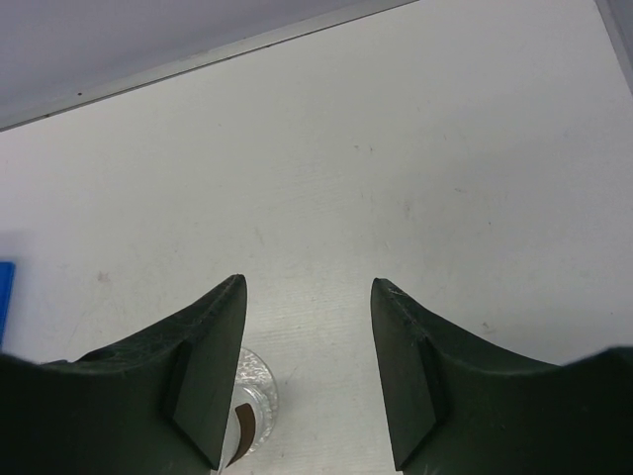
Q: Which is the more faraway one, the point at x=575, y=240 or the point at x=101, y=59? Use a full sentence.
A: Seen from the camera, of the point at x=575, y=240 and the point at x=101, y=59 the further one is the point at x=101, y=59.
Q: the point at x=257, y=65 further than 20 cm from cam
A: yep
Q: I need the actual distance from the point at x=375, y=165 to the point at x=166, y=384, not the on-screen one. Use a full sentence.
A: The point at x=166, y=384 lies at a distance from the point at x=375, y=165 of about 38.4 cm.
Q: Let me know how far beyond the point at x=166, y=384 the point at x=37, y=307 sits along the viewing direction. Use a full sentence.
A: From the viewpoint, the point at x=37, y=307 is farther than the point at x=166, y=384 by approximately 43.6 cm.
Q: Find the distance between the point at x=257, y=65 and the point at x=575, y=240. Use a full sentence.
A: The vector from the point at x=257, y=65 to the point at x=575, y=240 has a length of 40.9 cm.
